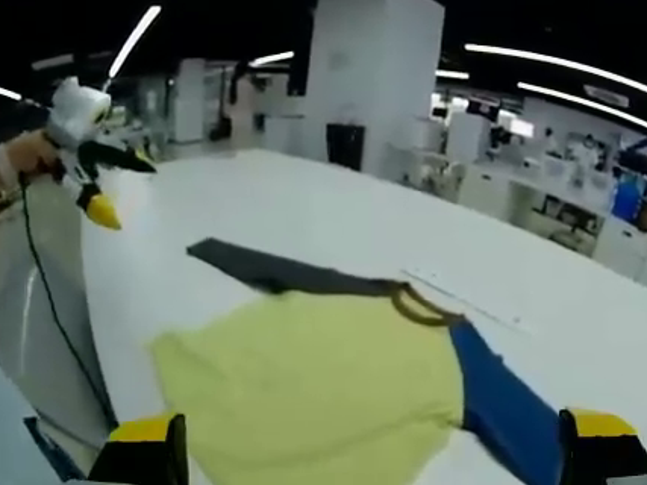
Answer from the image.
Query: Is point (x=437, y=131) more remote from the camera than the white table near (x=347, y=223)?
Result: yes
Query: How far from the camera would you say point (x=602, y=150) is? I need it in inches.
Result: approx. 180.6 inches
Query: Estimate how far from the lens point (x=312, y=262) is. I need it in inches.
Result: approx. 26.0 inches
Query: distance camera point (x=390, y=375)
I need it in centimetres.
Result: approx. 38.4 centimetres
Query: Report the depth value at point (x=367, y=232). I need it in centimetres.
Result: approx. 82.3 centimetres
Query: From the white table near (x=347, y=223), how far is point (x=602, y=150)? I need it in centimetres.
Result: approx. 698.7 centimetres
